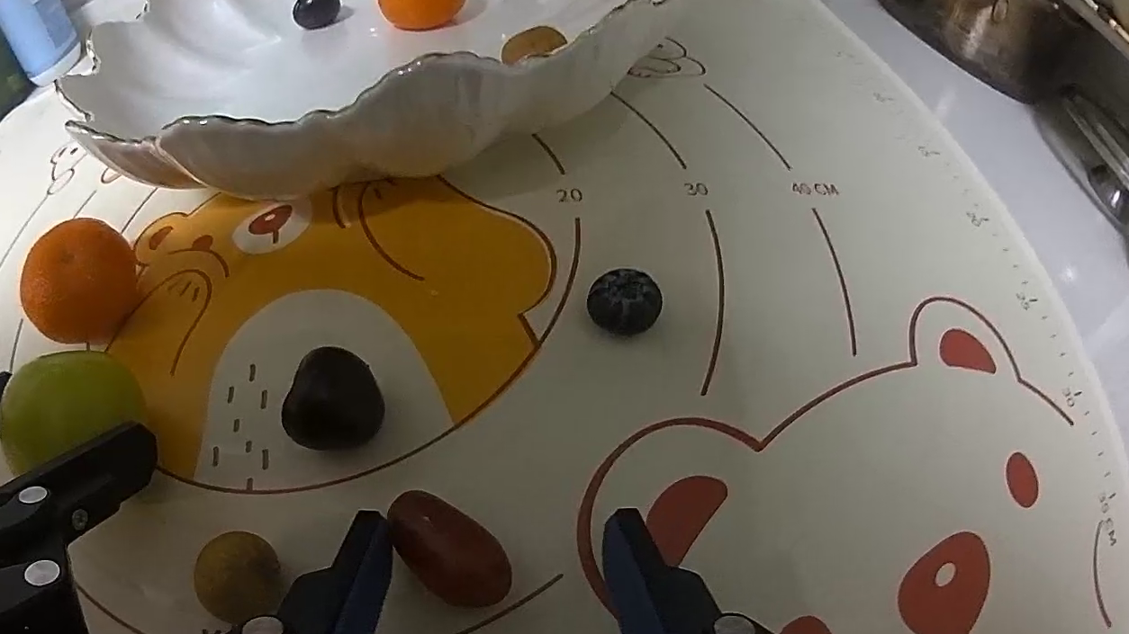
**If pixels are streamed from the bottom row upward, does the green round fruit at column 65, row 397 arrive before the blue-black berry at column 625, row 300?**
yes

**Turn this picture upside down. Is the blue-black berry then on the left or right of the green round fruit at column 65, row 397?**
left

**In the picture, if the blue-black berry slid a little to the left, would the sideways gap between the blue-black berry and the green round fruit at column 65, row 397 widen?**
no

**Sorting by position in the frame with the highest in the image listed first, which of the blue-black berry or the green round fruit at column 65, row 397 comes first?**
the blue-black berry

